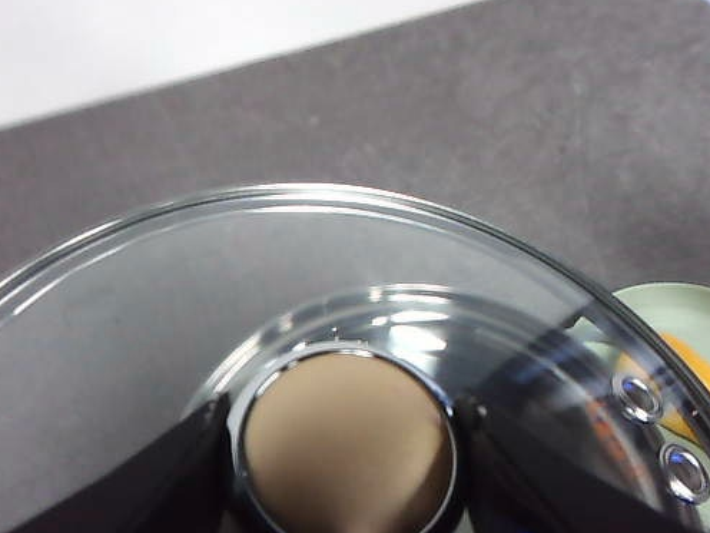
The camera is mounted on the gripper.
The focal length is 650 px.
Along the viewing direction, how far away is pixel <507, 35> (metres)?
0.806 metres, roughly.
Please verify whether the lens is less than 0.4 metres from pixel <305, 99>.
No
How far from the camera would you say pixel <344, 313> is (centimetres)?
Approximately 18.4 centimetres.
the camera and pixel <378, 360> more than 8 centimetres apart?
Yes
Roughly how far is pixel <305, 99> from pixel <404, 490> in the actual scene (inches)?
Roughly 25.5 inches.
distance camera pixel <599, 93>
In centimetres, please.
Roughly 72.8 centimetres from the viewpoint.
